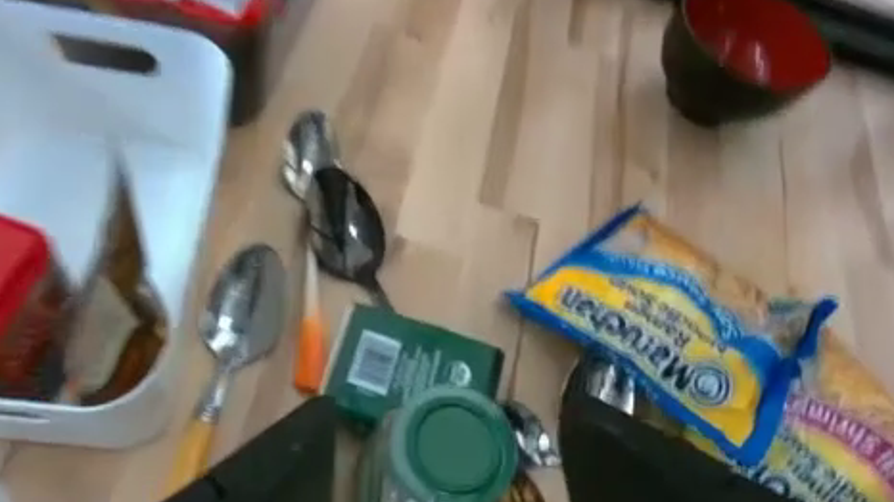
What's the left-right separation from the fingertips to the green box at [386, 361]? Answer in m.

0.014 m left

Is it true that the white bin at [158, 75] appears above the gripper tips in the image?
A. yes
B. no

A

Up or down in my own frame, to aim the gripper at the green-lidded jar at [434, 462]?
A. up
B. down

B

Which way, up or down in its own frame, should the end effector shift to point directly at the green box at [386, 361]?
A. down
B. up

A

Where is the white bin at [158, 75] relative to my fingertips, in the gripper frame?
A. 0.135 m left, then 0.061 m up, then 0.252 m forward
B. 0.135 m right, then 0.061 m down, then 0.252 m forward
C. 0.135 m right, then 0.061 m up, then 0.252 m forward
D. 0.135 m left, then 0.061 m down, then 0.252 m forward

A

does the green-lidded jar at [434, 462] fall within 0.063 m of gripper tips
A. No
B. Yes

A

